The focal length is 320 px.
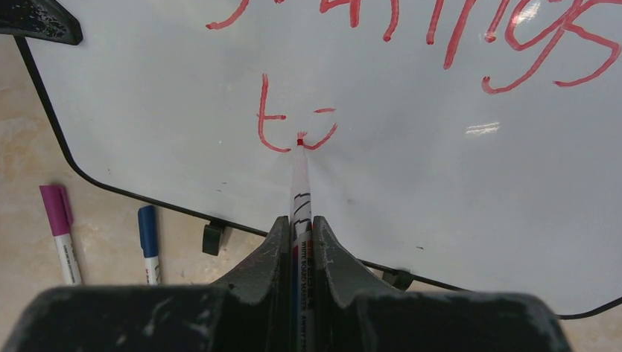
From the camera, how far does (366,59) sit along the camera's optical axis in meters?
0.15

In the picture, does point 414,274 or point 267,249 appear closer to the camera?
point 267,249

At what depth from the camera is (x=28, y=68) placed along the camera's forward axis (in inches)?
7.26

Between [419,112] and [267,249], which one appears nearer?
[267,249]

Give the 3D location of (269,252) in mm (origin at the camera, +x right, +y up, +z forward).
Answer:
(-12, -23, 95)

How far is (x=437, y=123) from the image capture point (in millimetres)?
161

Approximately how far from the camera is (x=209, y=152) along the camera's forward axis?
0.20m

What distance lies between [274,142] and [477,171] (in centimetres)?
11.6

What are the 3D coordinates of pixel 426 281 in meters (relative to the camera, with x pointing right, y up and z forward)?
(0.092, -0.085, 0.256)

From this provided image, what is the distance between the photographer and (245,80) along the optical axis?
0.543 ft

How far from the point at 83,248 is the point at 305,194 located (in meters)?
0.22

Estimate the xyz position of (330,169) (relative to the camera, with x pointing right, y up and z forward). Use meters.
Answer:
(0.012, 0.004, 0.196)

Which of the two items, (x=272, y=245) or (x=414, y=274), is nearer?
(x=272, y=245)

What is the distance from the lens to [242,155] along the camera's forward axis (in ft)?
0.66

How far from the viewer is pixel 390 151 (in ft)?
0.59

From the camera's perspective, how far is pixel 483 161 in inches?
6.77

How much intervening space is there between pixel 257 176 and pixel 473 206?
13.6cm

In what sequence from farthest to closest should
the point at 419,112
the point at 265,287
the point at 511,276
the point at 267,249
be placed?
the point at 511,276
the point at 419,112
the point at 267,249
the point at 265,287

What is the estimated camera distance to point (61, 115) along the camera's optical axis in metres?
0.20

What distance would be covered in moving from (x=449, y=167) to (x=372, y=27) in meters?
0.09

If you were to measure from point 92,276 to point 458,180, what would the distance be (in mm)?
288

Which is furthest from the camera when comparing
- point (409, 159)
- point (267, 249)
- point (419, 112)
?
point (409, 159)

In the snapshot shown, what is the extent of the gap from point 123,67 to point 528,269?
0.29 meters
